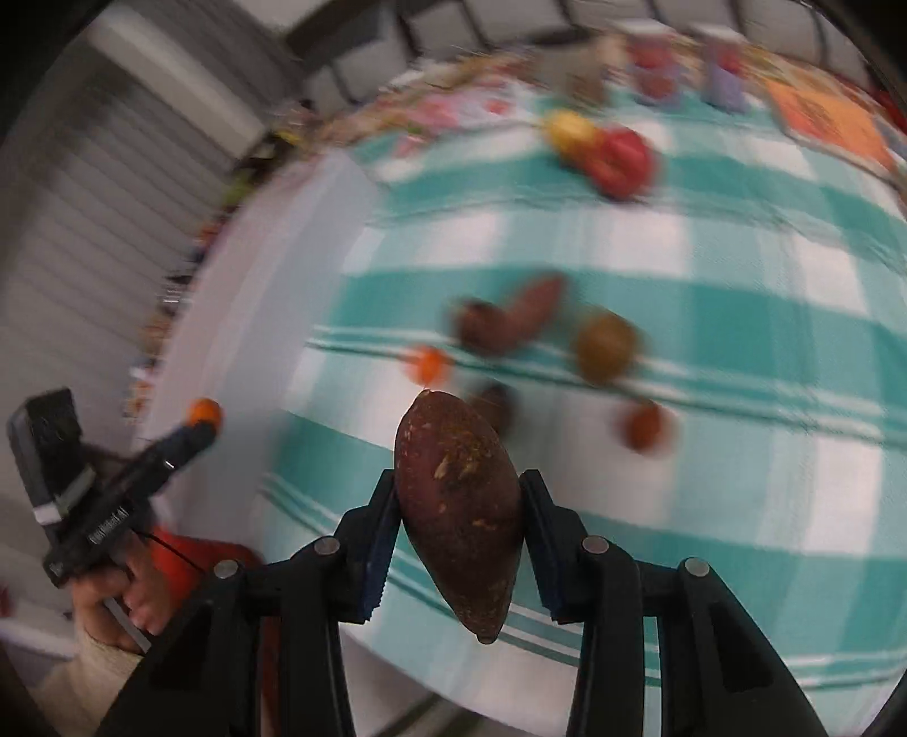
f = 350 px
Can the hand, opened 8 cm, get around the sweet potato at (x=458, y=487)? Yes.
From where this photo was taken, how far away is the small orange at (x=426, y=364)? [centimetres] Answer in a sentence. The small orange at (x=426, y=364) sits 25.7 cm from the camera.
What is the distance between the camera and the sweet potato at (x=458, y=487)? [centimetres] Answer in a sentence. Relative to the camera, the sweet potato at (x=458, y=487) sits at a depth of 9.3 cm.
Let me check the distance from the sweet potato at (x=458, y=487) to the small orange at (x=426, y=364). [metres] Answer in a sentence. The direct distance between the sweet potato at (x=458, y=487) and the small orange at (x=426, y=364) works out to 0.171 m.
